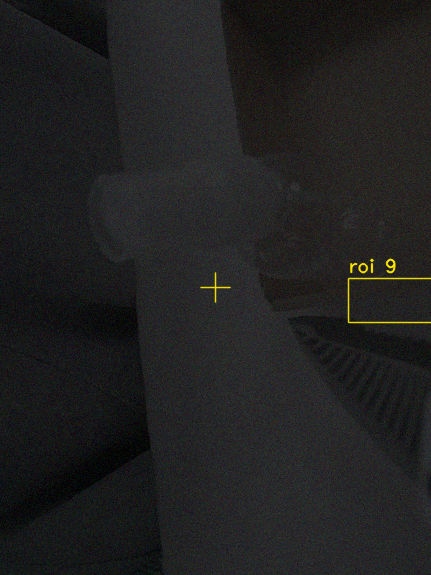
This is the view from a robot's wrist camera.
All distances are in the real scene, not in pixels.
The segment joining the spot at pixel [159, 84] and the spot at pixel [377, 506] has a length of 283 mm.
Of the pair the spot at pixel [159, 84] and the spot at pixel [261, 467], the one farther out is the spot at pixel [159, 84].
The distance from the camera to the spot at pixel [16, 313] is 249 mm.
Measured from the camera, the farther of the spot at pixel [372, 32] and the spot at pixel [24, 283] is the spot at pixel [24, 283].
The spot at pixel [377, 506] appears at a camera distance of 196 mm.
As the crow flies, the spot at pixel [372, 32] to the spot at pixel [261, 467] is 237 mm.
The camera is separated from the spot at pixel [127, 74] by 299 mm.
